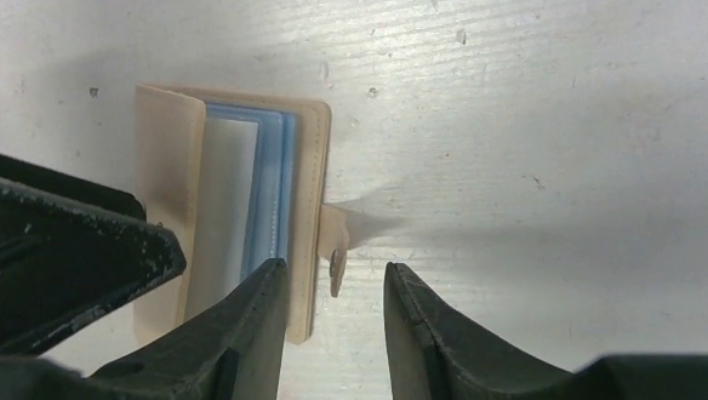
Q1. Tell me the distance between the camera and point 552,98. Round it.
A1. The estimated depth of point 552,98 from the camera is 18 cm.

Q2. Can you tell how far point 623,306 is from the camera? Round it.
A2. The estimated depth of point 623,306 from the camera is 19 cm.

Q3. Check: point 321,304 nearer than 10 cm to camera?
A3. Nope

Q4. Determine whether point 181,74 or point 75,291 is closer to the camera.
A4. Of point 181,74 and point 75,291, the shallower in depth is point 75,291.

Q5. Give the depth of point 404,140 relative to the camera. Round it.
A5. The depth of point 404,140 is 20 cm.

Q6. Give the 3D distance separating point 321,304 and point 75,291. Round it.
A6. Point 75,291 lies at a distance from point 321,304 of about 12 cm.

